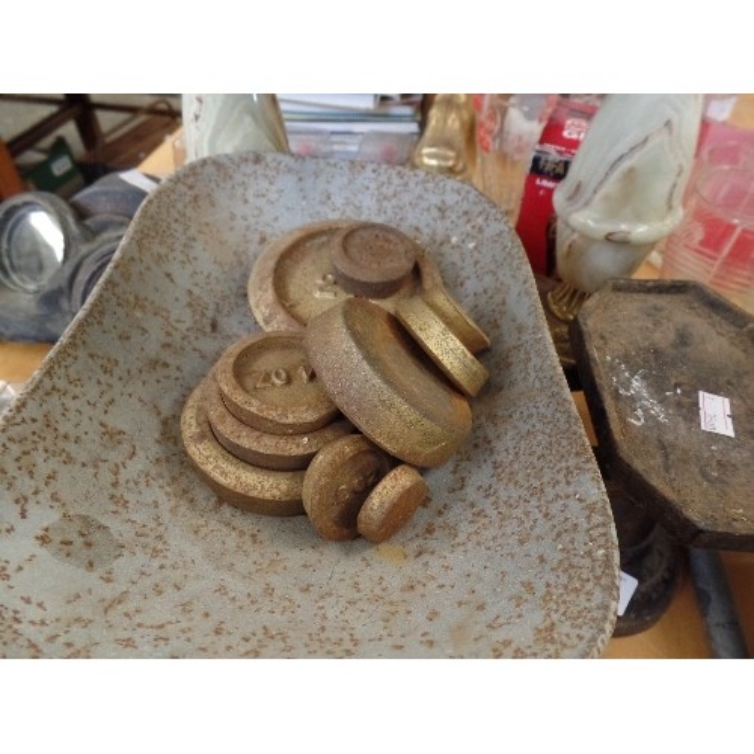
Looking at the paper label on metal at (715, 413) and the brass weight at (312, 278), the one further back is the brass weight.
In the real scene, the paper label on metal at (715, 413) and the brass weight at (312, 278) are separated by 0.17 metres, point to point.
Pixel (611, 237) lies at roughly 0.34 metres from the camera.
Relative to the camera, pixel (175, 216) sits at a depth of 0.36 metres.
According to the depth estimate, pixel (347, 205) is 0.39 metres from the camera.
